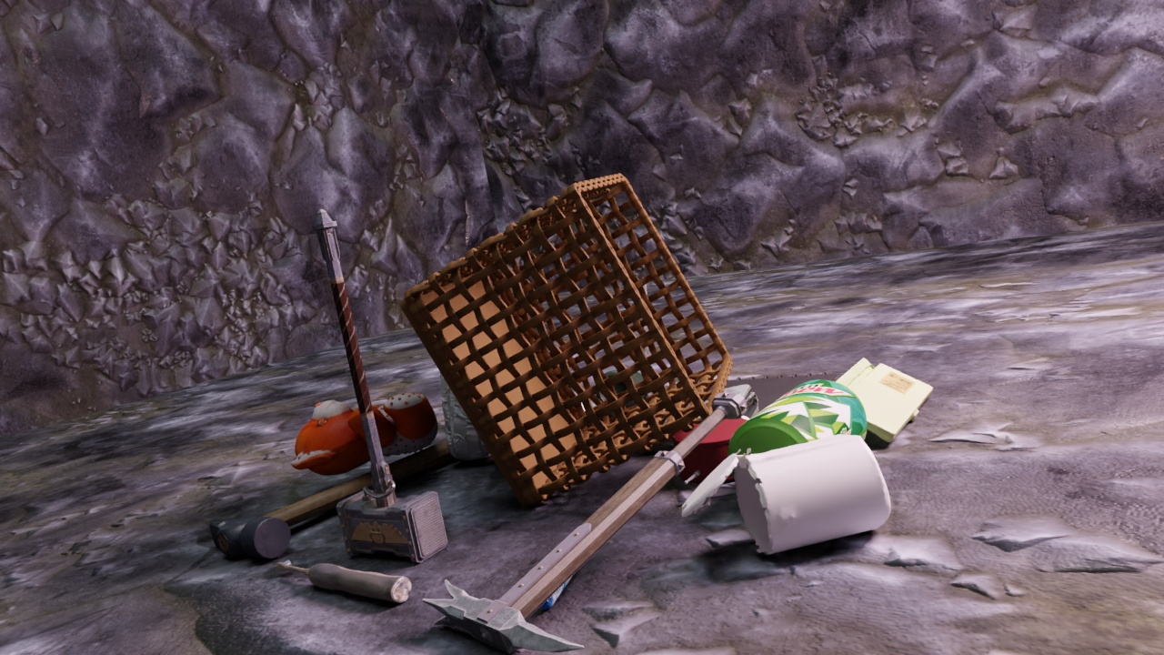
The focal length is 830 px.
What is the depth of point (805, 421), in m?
0.715
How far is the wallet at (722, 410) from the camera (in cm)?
96.2
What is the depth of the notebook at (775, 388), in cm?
108.7
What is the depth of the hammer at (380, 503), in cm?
76.3
